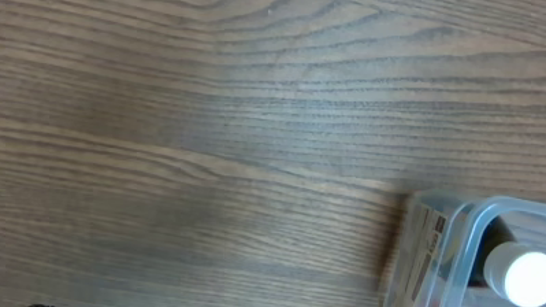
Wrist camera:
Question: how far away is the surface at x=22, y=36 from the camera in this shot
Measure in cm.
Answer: About 29.0cm.

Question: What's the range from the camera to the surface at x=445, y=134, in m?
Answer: 0.331m from the camera.

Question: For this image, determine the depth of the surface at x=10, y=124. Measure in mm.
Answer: Somewhere near 293mm.

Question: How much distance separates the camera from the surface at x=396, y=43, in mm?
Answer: 320mm.

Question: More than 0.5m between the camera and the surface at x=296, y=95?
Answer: No.

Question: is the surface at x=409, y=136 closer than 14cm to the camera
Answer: No.

